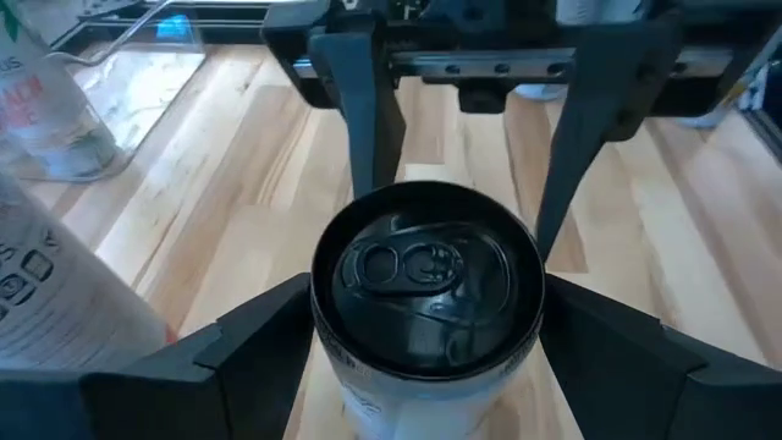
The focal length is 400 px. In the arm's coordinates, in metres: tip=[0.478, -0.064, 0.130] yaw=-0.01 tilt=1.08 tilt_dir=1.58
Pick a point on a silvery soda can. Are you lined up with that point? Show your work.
Silvery soda can: at (428, 268)
Where the gripper would land if it went straight down: (430, 292)
Offset right in the image ≈ -0.001 m
Offset up in the image ≈ -0.004 m
Image right, in the arm's axes = (cos(yaw), sin(yaw)) = (cos(-0.01), sin(-0.01)) = (1.000, -0.010)
Image up, in the arm's axes = (-sin(yaw), cos(yaw)) = (0.010, 1.000)
Move = offset right × image right + offset up × image up = -0.001 × (1.000, -0.010) + (-0.004) × (0.010, 1.000) = (-0.001, -0.004) m
New position = tip + move = (0.478, -0.064) + (-0.001, -0.004) = (0.477, -0.068) m
Length of the move = √((-0.001)² + (-0.004)²) = 0.004 m
Lined up (within 0.02 m)? 0.004 < 0.02, so yes
